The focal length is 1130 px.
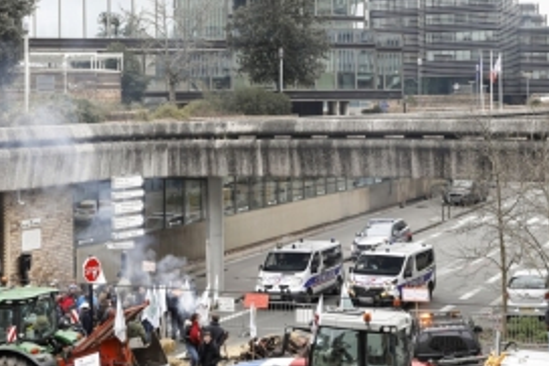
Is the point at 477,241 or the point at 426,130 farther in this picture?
the point at 477,241

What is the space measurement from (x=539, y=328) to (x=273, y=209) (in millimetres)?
25496

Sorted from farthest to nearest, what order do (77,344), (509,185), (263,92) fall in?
(263,92) > (509,185) > (77,344)

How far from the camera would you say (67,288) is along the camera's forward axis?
31892mm

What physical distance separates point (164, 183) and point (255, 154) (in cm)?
654

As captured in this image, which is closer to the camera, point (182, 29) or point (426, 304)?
point (426, 304)

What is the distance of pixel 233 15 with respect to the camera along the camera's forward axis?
67133mm

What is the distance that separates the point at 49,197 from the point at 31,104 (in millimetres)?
8052

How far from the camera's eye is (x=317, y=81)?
79.2m

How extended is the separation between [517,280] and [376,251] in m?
4.57

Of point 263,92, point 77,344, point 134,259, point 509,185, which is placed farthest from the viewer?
point 263,92

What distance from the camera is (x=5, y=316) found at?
61.2 feet

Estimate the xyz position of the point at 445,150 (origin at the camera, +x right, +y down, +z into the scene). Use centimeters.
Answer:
(508, -96, 3370)

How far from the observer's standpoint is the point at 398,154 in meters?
34.7

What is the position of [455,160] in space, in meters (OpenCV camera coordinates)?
(5.36, -0.66, 33.59)

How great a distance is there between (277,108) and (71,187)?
61.8ft

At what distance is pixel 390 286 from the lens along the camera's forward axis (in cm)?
3501

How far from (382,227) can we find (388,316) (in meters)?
33.5

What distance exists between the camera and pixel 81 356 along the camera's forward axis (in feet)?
57.5

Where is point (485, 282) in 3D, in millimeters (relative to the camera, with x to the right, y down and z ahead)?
(7875, 3691, 42344)

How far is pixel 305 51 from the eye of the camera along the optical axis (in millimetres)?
66826

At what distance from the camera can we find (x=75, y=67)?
60114 mm
